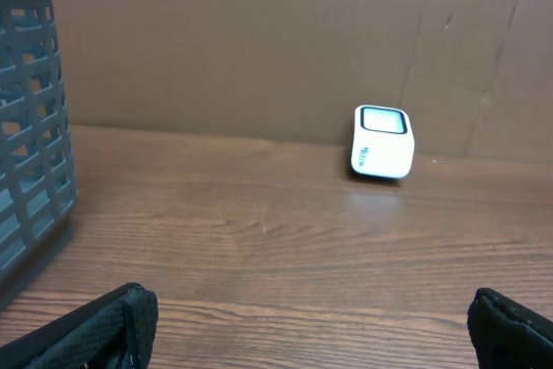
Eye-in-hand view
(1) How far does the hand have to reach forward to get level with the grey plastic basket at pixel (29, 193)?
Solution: 6.4 inches
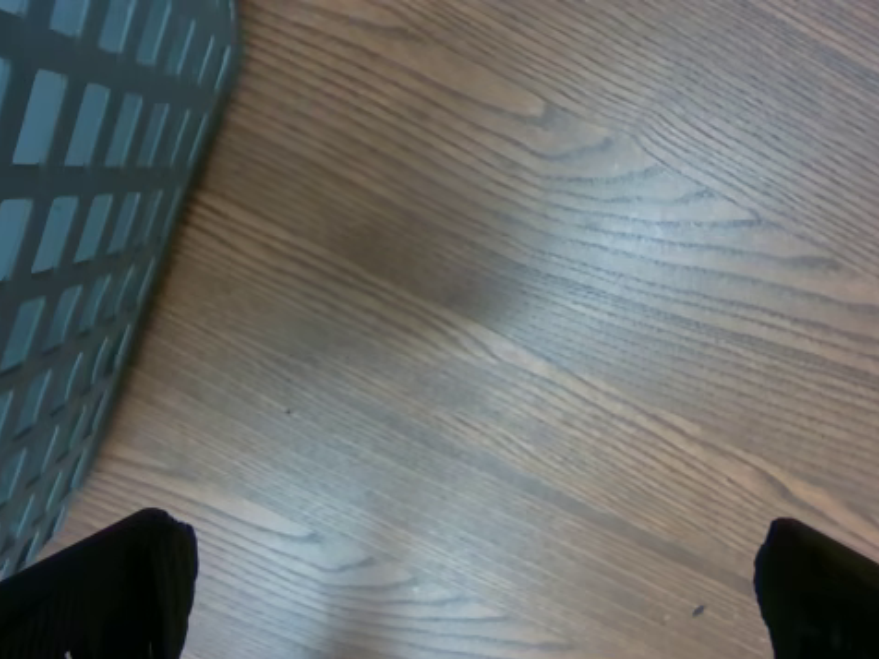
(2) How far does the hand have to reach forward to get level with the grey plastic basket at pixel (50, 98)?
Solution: 4.0 inches
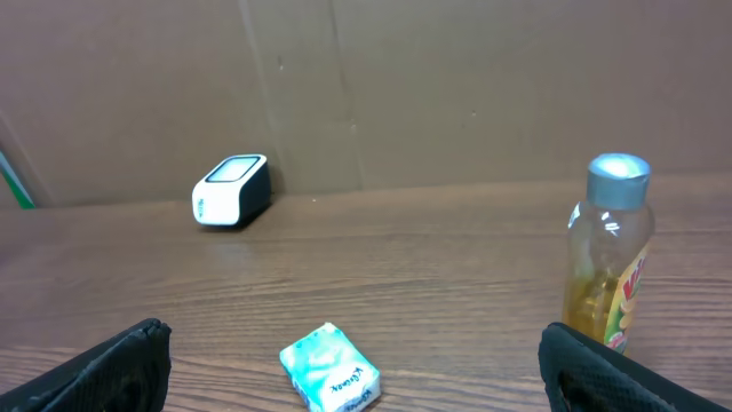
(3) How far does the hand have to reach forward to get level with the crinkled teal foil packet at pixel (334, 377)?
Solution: 4.9 inches
